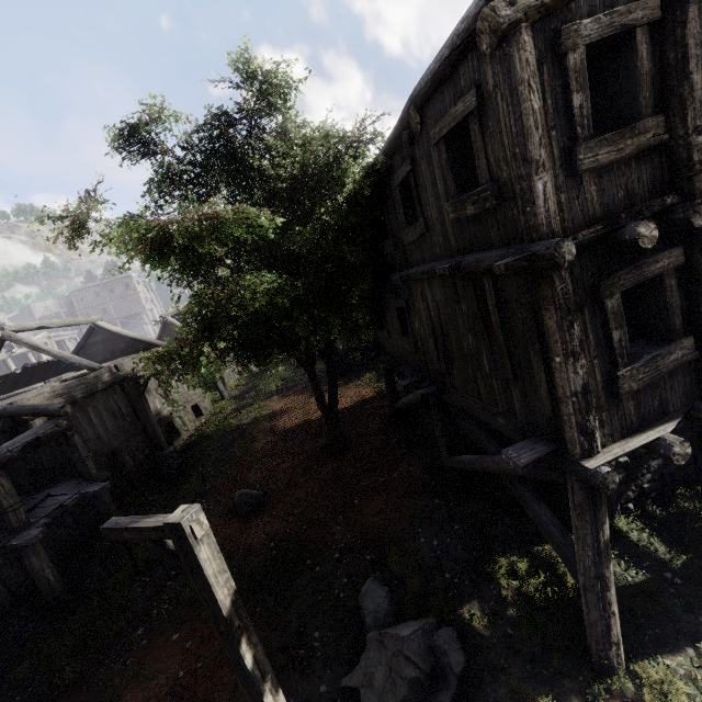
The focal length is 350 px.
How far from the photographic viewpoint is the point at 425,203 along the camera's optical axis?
6.77 m

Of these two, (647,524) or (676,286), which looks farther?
(647,524)

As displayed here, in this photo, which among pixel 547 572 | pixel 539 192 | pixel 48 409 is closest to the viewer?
pixel 539 192

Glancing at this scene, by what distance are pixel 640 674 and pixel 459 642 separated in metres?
2.53

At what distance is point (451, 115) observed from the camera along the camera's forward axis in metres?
4.94

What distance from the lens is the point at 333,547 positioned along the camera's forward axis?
30.1 ft

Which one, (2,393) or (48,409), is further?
(2,393)

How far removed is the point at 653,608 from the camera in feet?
18.9

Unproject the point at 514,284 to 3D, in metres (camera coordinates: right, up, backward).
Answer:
(2.25, 0.91, -4.82)

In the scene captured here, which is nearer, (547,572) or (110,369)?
(547,572)

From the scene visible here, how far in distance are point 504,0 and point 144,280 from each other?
213 ft

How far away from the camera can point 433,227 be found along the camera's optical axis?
21.9 ft

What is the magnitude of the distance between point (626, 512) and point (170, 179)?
14.1 m

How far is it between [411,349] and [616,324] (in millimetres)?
5478

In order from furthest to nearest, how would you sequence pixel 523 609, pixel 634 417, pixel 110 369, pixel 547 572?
pixel 110 369, pixel 547 572, pixel 523 609, pixel 634 417

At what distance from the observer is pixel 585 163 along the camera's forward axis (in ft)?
13.5

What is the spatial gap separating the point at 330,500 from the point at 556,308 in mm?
9029

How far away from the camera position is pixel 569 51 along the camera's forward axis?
154 inches

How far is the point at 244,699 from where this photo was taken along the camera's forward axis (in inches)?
255

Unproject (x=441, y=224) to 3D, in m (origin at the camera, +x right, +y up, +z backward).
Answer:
(1.64, 2.29, -6.35)

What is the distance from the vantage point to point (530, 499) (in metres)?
6.42

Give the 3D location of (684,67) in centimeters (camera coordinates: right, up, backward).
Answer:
(390, 331, -410)

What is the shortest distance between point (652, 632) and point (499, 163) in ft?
24.3
